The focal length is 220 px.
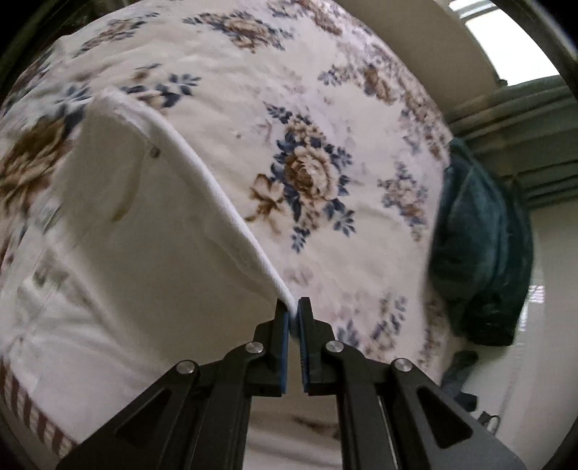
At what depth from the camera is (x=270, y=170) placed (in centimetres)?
29.1

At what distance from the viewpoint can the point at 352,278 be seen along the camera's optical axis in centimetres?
36.8

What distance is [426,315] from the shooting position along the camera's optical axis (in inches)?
20.54

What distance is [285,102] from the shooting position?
1.031 ft

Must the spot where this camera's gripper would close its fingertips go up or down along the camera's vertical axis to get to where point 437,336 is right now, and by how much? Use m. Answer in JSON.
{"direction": "down", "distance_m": 0.269}

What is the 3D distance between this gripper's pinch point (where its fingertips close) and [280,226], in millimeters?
176

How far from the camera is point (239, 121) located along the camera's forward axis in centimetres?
26.9

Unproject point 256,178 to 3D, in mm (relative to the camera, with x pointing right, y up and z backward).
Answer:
(-45, 87, -279)

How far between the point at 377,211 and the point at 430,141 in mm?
557

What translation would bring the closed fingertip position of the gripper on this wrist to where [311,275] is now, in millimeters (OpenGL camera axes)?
(29, -9, -189)

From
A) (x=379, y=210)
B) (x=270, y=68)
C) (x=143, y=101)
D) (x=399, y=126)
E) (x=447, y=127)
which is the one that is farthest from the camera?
(x=447, y=127)

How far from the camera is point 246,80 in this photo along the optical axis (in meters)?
0.279

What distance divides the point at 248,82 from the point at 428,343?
78.2cm

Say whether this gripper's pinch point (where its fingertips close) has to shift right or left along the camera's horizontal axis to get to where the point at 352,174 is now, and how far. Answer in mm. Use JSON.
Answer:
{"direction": "right", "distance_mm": 112}

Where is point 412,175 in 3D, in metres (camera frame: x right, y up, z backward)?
(0.334, 0.192, -0.528)

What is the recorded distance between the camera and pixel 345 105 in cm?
40.3

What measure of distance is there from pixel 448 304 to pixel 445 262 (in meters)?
0.186

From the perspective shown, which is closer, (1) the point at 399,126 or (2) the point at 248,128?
(2) the point at 248,128

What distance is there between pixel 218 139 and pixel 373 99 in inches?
18.23

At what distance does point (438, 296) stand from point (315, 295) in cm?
49.6

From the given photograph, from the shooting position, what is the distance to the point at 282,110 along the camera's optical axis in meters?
0.310

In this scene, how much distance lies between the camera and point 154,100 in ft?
0.661

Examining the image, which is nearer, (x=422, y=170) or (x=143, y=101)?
(x=143, y=101)

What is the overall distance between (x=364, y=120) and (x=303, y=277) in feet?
1.262

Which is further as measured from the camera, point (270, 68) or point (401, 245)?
point (401, 245)

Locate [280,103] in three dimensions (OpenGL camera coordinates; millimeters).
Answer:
(-18, 230, -309)

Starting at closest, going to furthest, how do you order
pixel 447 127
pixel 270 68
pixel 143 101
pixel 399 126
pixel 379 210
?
pixel 143 101, pixel 270 68, pixel 379 210, pixel 399 126, pixel 447 127
